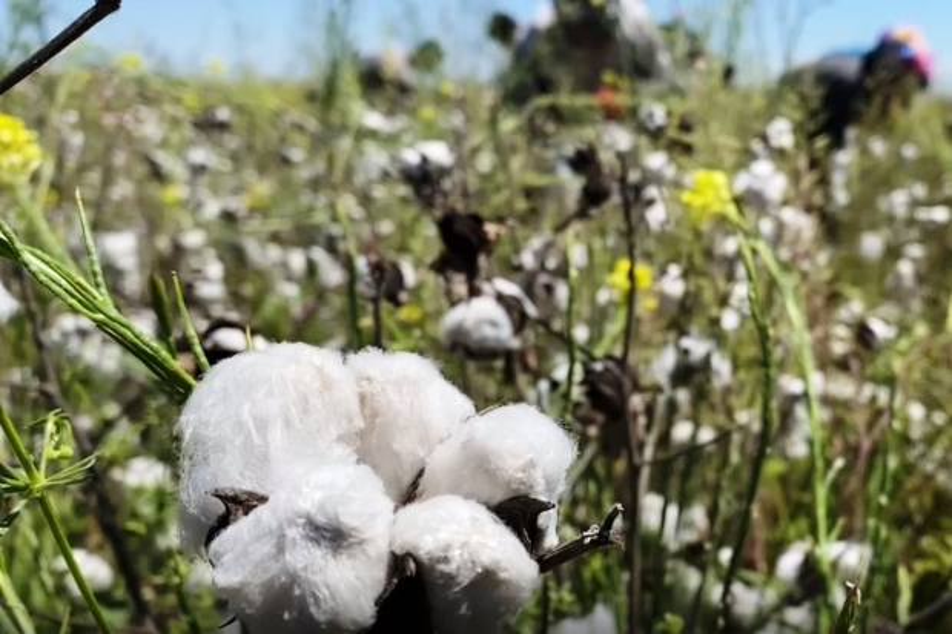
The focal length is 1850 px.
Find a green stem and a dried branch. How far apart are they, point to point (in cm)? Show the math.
Green stem: pixel (763, 419), depth ≈ 68.5 cm
Dried branch: pixel (584, 544), depth ≈ 46.8 cm
Difference in the image plane ≈ 8.2 cm
Depth difference = 68.5 − 46.8 = 21.7 cm
Straight-line distance = √(difference in the image plane² + depth difference²) = √(8.2² + 21.7²) = 23.2 cm
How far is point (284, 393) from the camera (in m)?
0.469
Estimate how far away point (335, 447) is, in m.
0.472
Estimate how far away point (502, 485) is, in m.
0.470
